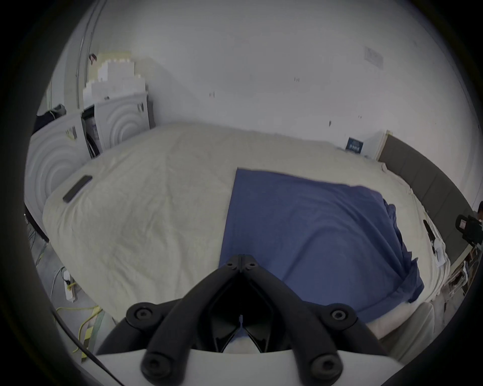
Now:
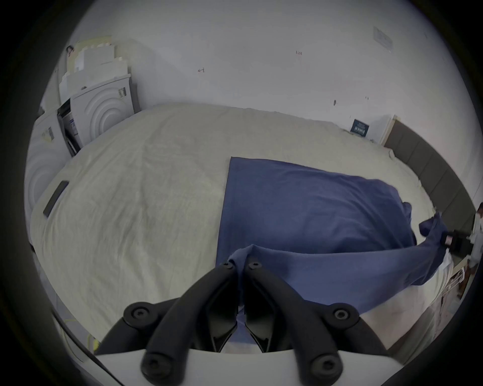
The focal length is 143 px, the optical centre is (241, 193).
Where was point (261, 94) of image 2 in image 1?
[264, 117]
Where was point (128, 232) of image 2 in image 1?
[156, 214]
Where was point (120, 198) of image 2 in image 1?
[148, 191]
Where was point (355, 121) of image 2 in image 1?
[350, 139]
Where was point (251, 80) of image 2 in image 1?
[255, 105]
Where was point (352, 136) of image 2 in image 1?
[346, 153]
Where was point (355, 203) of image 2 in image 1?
[337, 203]
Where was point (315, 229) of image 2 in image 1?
[300, 217]
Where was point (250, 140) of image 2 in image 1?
[252, 156]
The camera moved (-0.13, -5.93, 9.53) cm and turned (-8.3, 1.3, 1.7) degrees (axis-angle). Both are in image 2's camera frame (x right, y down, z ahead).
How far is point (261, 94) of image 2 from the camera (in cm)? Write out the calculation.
Same point in image 1: (264, 117)
Lens distortion: too large to triangulate
Depth ~ 83.0 cm
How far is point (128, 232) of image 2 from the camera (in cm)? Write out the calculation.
Same point in image 1: (156, 214)
Lens distortion: too large to triangulate
Depth ~ 20.0 cm
